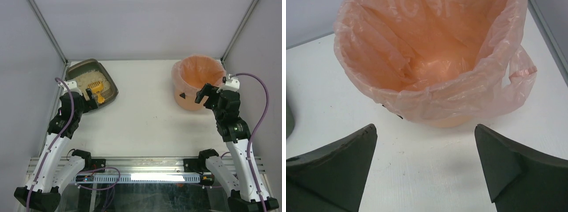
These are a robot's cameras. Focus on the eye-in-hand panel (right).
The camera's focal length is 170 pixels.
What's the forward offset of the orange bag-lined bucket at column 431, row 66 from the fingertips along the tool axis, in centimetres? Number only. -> 29.0
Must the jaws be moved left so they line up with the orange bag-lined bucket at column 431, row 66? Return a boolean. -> false
